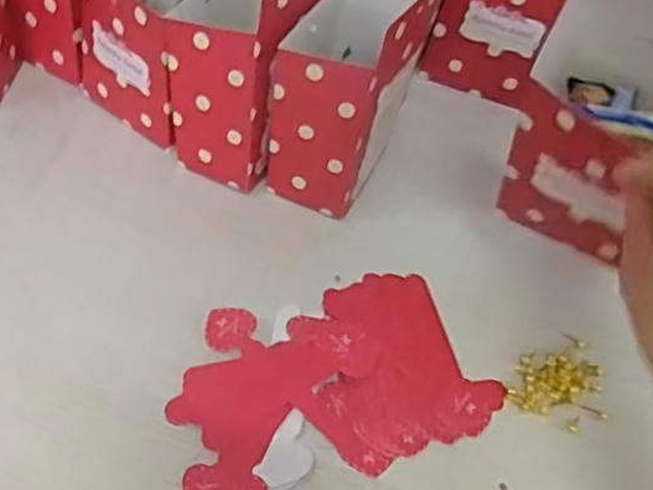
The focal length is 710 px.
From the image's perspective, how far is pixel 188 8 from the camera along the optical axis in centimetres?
49.3

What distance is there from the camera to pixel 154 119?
534 mm

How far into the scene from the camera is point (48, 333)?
17.16 inches

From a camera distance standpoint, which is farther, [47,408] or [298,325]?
[298,325]

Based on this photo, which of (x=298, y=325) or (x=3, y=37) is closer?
(x=298, y=325)

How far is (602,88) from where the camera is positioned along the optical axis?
17.83 inches

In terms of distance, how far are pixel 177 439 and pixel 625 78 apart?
12.67 inches

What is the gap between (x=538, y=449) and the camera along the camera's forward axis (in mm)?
442

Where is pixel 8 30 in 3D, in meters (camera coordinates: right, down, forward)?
(-0.251, -0.169, 0.556)

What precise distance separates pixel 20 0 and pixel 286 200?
25.4cm

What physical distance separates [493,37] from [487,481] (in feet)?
1.163

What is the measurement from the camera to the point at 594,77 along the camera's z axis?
0.454 m

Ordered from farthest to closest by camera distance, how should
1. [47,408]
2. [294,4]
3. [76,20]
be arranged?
[76,20] > [294,4] > [47,408]

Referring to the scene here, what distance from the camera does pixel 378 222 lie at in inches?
21.66

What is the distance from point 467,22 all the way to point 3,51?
36.4 cm

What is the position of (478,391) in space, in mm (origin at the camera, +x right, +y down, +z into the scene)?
(94, 93, 462)

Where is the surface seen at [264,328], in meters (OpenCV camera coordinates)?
(-0.041, 0.054, 0.458)

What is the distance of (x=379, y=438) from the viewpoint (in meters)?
0.426

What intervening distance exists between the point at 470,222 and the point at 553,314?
9.0 centimetres

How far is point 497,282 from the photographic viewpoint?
0.531 m

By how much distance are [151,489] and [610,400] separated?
0.290 metres

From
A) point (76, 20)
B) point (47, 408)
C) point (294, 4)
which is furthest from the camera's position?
point (76, 20)
